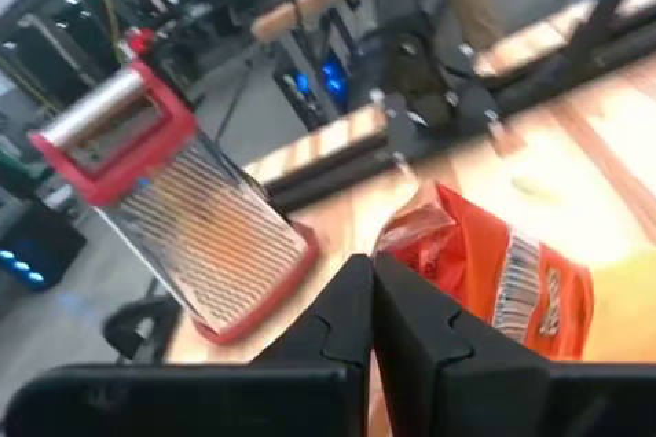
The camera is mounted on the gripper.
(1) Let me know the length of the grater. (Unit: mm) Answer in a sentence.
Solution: The longest measurement of the grater is around 256 millimetres.
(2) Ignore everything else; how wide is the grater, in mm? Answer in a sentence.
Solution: Edge to edge, the grater spans 114 millimetres.
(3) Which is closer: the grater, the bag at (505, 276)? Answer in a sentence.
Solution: Of the grater and the bag at (505, 276), nearest the camera position is the bag.
